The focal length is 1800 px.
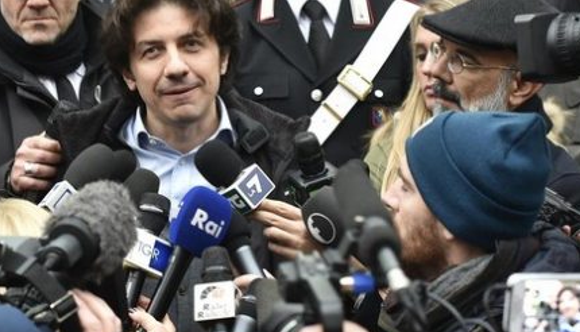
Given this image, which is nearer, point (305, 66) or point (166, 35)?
point (166, 35)

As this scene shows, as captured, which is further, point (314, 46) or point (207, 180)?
point (314, 46)

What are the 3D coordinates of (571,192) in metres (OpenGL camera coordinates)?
(0.78, -0.07, -4.97)

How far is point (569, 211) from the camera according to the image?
4720 mm

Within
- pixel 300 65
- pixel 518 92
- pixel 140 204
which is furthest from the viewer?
pixel 300 65

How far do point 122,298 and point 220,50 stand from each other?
1.60m

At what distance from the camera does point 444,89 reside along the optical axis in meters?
5.30

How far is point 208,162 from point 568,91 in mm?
2151

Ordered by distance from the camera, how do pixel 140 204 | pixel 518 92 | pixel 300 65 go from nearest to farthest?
pixel 140 204 → pixel 518 92 → pixel 300 65

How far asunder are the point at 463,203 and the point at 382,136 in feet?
5.26

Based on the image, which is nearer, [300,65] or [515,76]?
[515,76]

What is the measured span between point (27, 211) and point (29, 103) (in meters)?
1.80

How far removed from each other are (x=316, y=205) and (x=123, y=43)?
179 cm

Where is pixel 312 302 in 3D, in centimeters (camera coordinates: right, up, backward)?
(4, -22, -286)

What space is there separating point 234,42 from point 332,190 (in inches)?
80.6

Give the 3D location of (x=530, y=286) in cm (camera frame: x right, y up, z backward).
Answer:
(41, -20, -304)

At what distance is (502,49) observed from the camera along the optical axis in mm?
5097

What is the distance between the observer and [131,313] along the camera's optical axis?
3.99 meters

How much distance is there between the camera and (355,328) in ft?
9.61

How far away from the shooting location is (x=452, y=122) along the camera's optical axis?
4.03 metres

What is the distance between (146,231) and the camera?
412 centimetres

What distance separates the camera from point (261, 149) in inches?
207

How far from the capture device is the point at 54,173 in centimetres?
516
